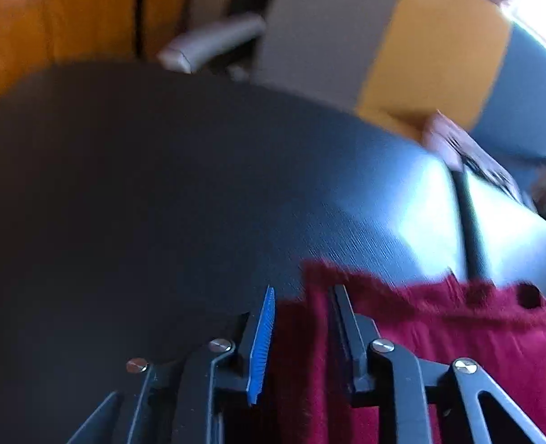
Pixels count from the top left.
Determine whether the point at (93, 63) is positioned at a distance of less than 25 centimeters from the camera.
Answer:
no
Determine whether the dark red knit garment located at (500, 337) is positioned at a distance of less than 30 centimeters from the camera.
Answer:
yes
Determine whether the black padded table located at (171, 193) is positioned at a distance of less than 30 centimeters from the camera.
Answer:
yes
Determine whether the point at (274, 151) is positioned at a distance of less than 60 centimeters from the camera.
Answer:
yes
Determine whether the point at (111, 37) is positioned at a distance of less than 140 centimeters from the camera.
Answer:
yes
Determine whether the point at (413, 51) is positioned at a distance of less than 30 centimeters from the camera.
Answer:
no
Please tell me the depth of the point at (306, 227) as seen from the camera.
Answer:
about 22.4 centimeters
